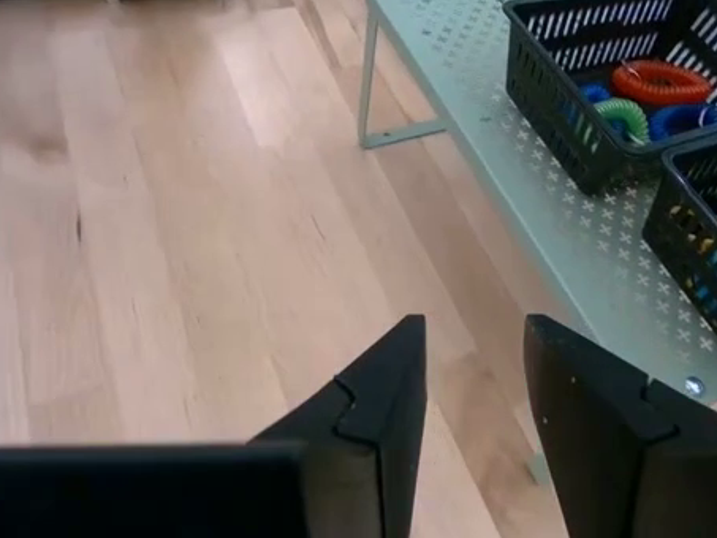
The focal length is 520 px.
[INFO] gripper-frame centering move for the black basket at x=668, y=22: right by 5.7in, up by 3.1in
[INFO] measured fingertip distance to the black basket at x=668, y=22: 12.6in
